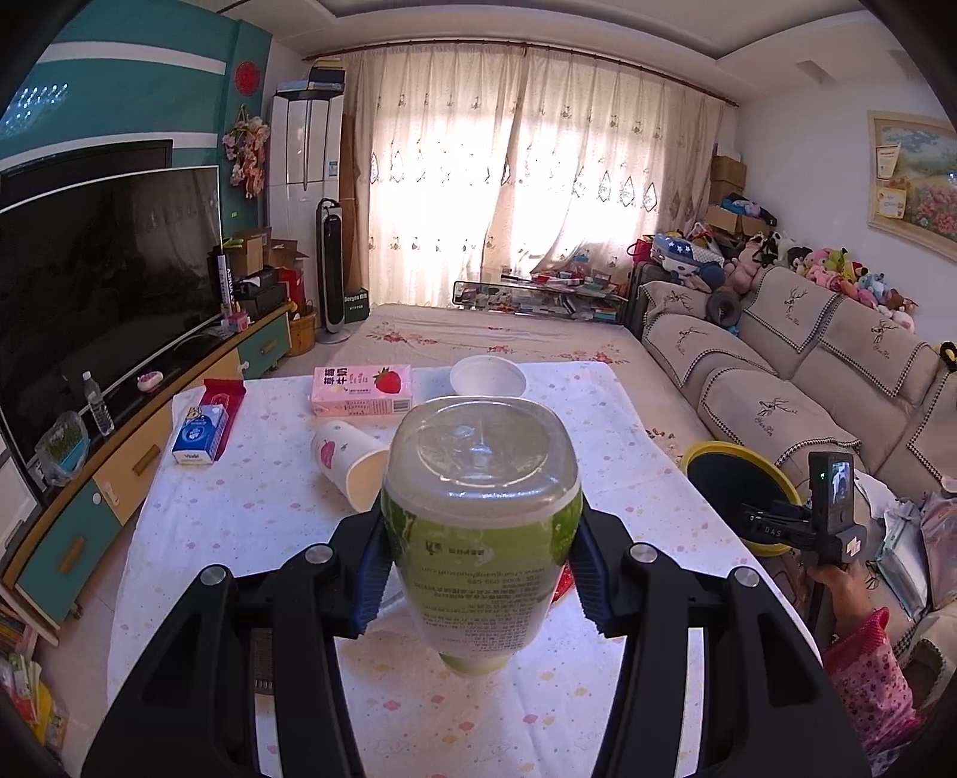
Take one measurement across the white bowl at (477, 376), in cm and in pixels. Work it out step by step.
Real span ≈ 9.2 cm
Edge pixels: (450, 375), (524, 376)
Apparent span = √((524 - 450)² + (376 - 375)²) = 74 px
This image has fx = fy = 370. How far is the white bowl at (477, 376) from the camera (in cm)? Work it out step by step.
Depth = focal length · real span / apparent span = 370 · 9.2 / 74 = 46.0 cm
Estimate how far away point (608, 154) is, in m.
2.256
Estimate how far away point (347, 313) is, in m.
2.547
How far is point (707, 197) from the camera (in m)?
2.282
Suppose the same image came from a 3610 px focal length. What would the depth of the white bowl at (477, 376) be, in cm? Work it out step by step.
Depth = focal length · real span / apparent span = 3610 · 9.2 / 74 = 448.8 cm
